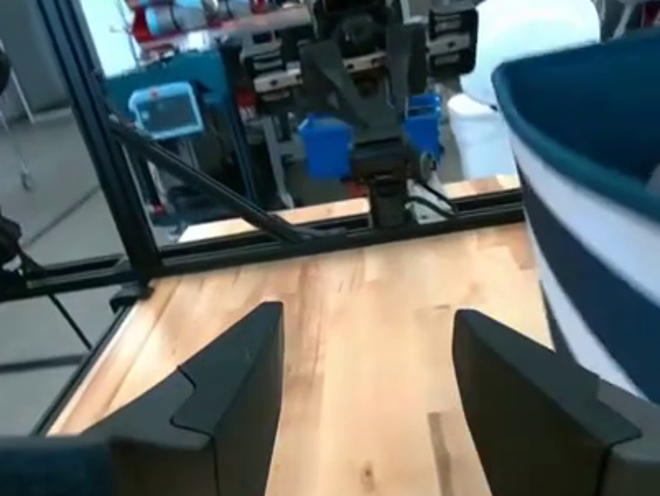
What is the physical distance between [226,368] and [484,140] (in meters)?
1.931

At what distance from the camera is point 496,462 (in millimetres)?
88

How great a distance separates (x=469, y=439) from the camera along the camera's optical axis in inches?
16.48

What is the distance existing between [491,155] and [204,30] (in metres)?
1.530

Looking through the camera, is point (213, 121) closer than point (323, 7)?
No

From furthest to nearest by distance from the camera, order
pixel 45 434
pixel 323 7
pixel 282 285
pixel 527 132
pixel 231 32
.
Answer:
pixel 231 32 → pixel 282 285 → pixel 45 434 → pixel 323 7 → pixel 527 132

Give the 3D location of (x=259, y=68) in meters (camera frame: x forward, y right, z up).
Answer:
(0.415, -0.056, 0.141)

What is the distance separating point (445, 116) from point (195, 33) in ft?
4.300

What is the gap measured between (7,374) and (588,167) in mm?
2297

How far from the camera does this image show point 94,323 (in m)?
0.755

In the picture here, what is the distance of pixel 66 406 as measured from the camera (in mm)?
553

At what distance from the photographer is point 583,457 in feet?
0.213

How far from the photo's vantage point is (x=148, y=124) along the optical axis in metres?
2.576

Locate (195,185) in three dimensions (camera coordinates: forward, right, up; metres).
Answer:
(0.723, -0.184, 0.086)

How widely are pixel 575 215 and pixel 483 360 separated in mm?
150

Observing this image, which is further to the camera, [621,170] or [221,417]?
[621,170]

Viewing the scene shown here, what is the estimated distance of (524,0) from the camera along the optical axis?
62.84 inches

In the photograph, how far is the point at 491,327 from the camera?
0.095 metres

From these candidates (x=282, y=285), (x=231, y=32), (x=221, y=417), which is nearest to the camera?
(x=221, y=417)

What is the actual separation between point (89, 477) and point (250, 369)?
40mm

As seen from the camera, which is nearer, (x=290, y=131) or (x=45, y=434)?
(x=45, y=434)

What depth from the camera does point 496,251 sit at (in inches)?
26.26

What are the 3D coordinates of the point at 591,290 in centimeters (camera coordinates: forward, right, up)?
(23.1, 11.3, -1.8)
